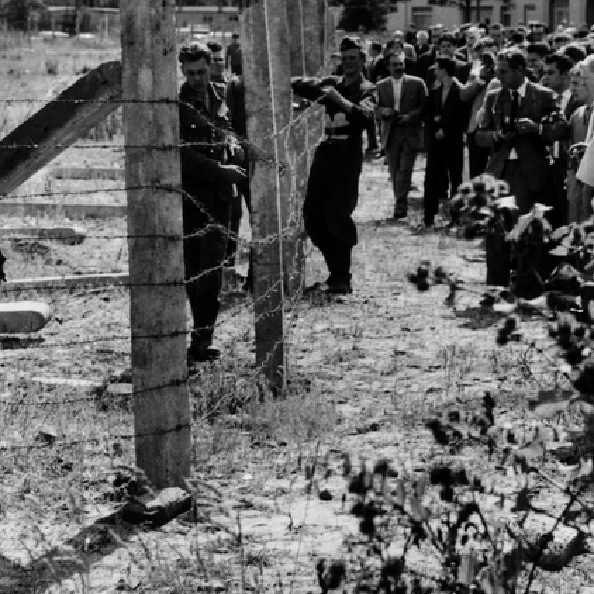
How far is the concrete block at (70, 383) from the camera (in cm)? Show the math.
Edge pixels: (30, 380), (101, 385)
Physical size ≈ 36.5 cm
Size in the image = √((101 - 30)² + (385 - 380)²) = 71 px
Focal length ≈ 1520 px
Distance = focal length · physical size / size in the image = 1520 · 36.5 / 71 = 781.4 cm
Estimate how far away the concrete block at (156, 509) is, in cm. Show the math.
Edge pixels: (122, 519), (192, 498)
Physical size ≈ 26.9 cm
Size in the image = √((192 - 122)² + (519 - 498)²) = 73 px
Distance = focal length · physical size / size in the image = 1520 · 26.9 / 73 = 560.1 cm
